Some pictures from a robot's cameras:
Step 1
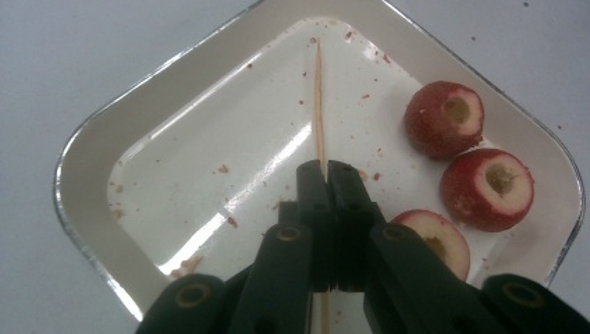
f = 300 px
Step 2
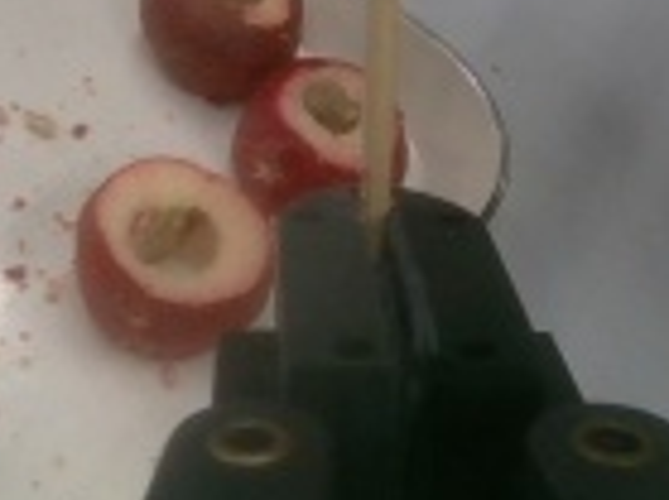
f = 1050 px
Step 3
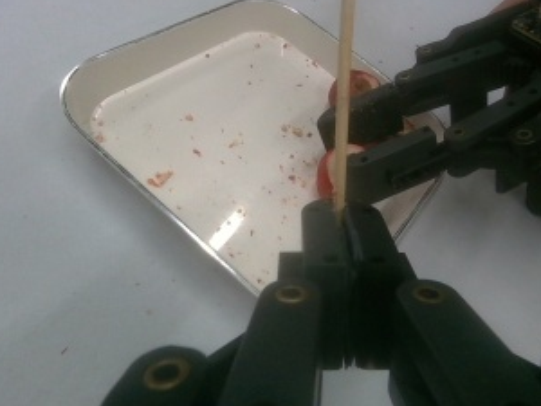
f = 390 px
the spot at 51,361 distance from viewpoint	0.13 m
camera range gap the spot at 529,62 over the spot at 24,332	0.03 m
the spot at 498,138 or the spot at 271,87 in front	the spot at 498,138
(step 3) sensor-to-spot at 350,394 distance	0.14 m
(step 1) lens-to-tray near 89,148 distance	0.10 m
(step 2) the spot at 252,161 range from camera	0.18 m
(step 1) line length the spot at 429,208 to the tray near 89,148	0.13 m
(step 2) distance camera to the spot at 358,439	0.08 m
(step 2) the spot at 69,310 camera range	0.16 m
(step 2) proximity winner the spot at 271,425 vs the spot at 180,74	the spot at 271,425
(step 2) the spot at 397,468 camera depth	0.08 m
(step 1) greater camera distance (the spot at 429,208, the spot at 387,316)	the spot at 429,208
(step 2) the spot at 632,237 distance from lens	0.22 m
